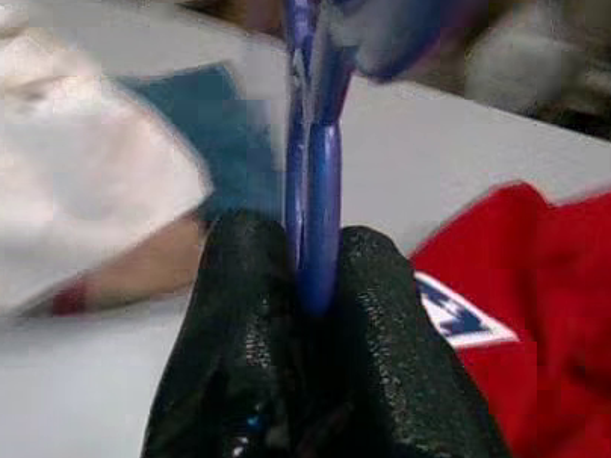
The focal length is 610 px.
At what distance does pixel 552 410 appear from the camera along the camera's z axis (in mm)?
317

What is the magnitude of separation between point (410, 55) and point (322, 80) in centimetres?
1.7

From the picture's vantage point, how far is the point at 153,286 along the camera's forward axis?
1.143ft

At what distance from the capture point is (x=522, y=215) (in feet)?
1.385

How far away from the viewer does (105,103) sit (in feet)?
1.170

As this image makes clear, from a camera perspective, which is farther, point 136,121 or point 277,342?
point 136,121

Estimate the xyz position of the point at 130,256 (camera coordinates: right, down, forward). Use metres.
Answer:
(-0.098, 0.016, 0.339)

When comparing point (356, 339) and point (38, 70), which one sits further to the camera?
point (38, 70)

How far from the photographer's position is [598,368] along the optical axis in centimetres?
35.0

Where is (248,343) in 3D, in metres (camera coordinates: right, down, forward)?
(-0.006, 0.012, 0.062)

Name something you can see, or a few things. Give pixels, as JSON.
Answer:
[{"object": "blue hanger", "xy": [310, 159]}]

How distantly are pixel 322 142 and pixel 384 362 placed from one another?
29 mm

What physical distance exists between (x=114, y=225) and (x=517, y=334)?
8.84 inches

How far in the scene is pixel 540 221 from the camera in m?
0.429

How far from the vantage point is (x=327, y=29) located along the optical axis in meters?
0.071

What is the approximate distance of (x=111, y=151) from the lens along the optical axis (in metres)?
0.341

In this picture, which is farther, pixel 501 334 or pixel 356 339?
pixel 501 334

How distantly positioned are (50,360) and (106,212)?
0.271 ft
